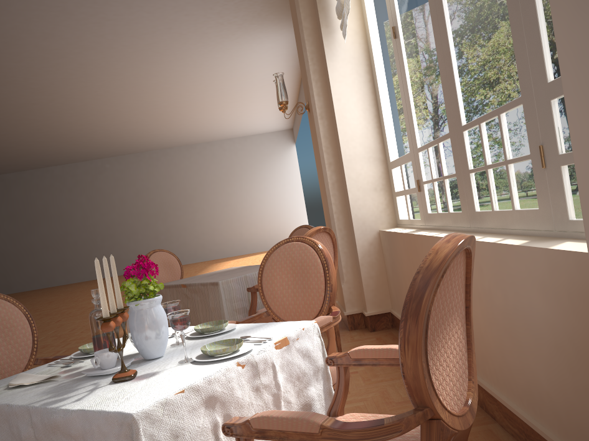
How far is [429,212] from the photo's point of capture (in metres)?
3.46

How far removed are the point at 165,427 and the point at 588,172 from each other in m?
0.95

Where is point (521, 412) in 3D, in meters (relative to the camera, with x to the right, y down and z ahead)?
(0.85, 0.72, 2.04)

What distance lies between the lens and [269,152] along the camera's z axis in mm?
18965

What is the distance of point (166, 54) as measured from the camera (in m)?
9.17

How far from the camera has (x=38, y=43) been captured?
25.8 ft

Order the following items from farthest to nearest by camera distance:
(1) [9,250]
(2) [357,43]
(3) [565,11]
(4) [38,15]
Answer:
(1) [9,250], (4) [38,15], (2) [357,43], (3) [565,11]

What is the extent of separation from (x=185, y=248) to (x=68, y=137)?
5841mm

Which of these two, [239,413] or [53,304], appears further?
[53,304]

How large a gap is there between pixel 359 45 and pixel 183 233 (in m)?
15.2

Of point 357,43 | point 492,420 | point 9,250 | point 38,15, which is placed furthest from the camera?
point 9,250

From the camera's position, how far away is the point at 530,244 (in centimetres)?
181

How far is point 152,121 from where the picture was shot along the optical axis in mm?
14185

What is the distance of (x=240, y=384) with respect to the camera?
141 centimetres

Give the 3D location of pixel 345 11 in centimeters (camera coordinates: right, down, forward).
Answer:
(37, -150, 398)

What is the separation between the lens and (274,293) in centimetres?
244

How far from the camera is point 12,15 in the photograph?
6830 mm

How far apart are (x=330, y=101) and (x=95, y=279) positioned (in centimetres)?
1618

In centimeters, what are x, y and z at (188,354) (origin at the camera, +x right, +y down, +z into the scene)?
(-30, 38, 158)

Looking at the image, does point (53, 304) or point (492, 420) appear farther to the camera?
point (53, 304)

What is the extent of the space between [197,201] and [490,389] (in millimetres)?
17136

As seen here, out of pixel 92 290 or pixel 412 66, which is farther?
pixel 412 66

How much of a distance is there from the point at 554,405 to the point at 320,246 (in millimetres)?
1062
